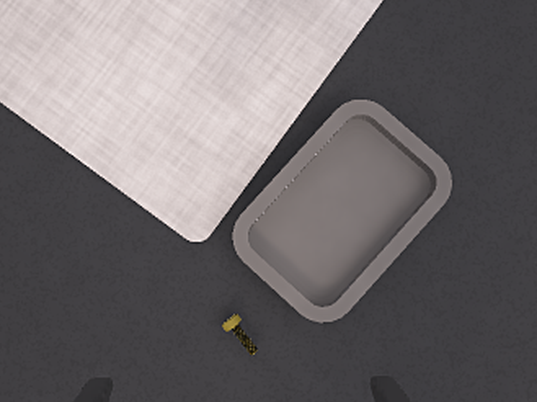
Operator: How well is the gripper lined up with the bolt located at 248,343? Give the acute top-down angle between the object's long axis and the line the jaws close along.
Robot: 52 deg.
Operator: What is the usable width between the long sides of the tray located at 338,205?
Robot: 2 in.
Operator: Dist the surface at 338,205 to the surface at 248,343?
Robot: 3 in.
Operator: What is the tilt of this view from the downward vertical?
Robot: 7 deg.
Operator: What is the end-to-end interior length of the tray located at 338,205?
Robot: 3 in.
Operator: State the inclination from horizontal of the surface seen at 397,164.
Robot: 0 deg.
